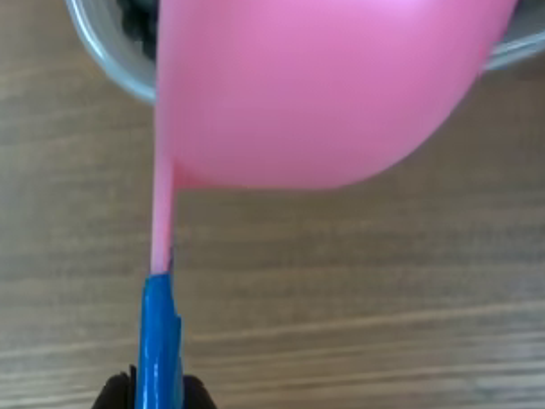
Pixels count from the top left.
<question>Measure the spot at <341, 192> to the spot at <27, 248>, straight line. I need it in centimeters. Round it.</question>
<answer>about 14 centimeters</answer>
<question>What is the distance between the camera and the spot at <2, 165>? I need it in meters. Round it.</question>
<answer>about 0.24 meters</answer>
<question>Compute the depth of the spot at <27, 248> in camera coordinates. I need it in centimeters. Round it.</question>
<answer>about 25 centimeters</answer>
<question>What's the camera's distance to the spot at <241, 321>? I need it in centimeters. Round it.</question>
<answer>about 26 centimeters</answer>
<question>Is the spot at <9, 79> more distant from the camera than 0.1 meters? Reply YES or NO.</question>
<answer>YES</answer>
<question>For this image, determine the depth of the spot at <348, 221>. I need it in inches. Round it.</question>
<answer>about 10 inches</answer>
